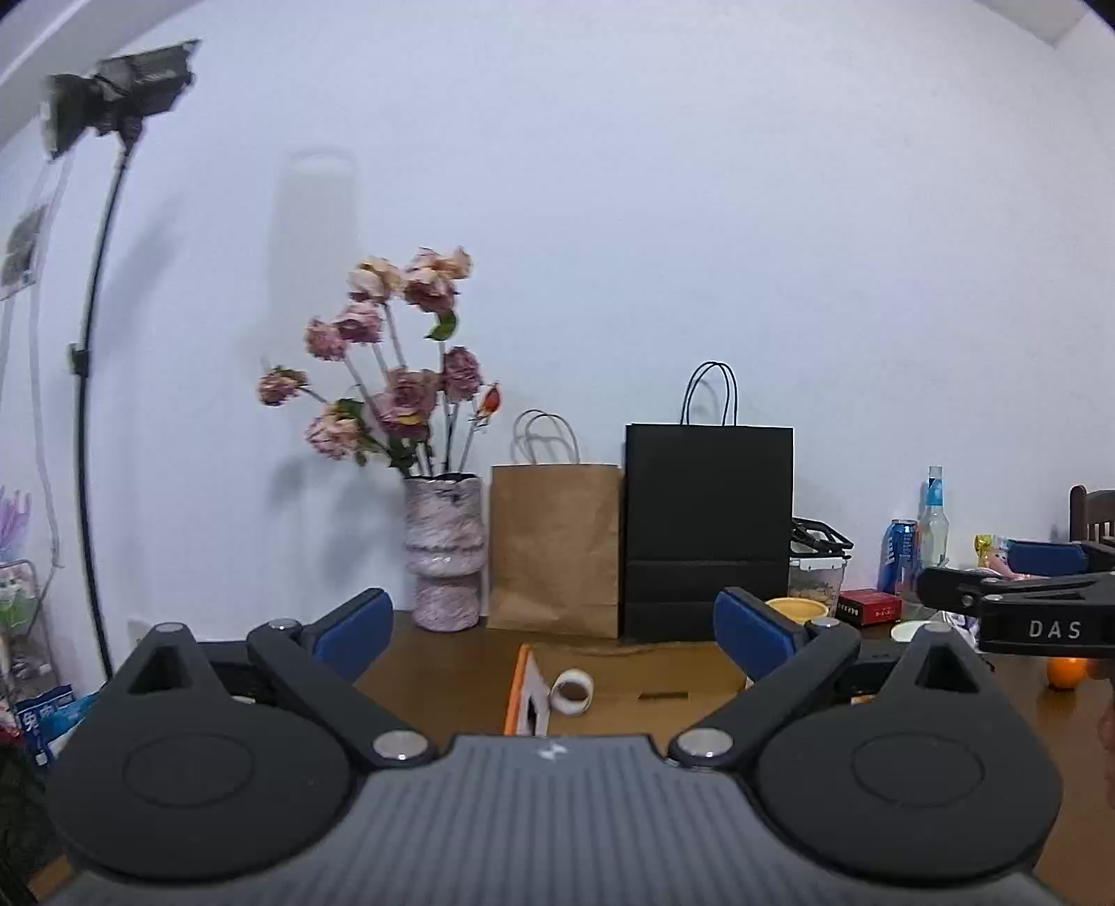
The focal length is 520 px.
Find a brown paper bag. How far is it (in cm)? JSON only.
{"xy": [555, 517], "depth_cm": 80.7}
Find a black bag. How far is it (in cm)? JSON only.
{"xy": [706, 492], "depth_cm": 73.9}
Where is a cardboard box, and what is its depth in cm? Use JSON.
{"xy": [656, 690], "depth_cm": 56.5}
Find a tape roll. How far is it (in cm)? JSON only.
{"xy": [571, 693], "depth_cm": 55.2}
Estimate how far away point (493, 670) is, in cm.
64.8
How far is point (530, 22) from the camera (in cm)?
83.3
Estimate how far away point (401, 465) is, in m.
0.763
